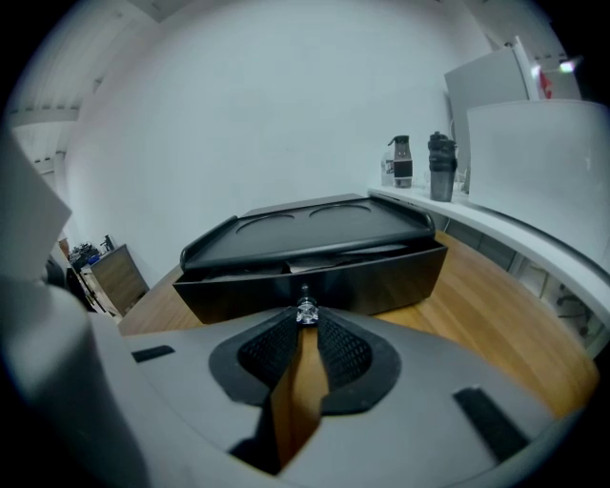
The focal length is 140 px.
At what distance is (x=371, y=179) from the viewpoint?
0.722m

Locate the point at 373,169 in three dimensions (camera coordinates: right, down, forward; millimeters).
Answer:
(362, -385, 699)

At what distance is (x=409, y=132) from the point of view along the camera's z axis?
599 mm

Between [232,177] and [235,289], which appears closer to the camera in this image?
[235,289]

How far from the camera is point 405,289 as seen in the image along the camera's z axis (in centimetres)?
11.3

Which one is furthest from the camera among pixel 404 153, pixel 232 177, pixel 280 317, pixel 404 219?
pixel 232 177

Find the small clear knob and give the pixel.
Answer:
(306, 312)

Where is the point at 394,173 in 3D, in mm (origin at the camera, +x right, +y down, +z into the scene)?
(421, -318, 598)

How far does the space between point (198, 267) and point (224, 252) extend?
30 mm

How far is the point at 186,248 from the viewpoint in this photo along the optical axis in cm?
12.1

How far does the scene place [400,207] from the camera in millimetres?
140

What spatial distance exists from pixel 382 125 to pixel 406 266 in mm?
864

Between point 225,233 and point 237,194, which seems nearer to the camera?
point 225,233

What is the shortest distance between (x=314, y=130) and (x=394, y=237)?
0.749 meters

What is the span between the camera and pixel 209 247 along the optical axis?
0.141m

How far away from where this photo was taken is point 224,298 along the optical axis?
0.114 metres

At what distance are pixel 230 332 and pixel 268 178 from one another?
0.776 metres

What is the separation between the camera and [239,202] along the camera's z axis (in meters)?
0.770
